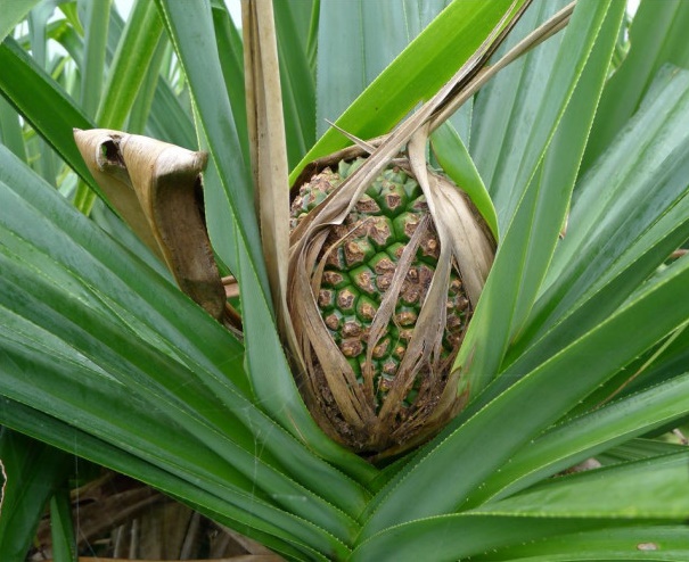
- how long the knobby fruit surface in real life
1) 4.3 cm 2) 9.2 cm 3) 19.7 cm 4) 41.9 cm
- 3
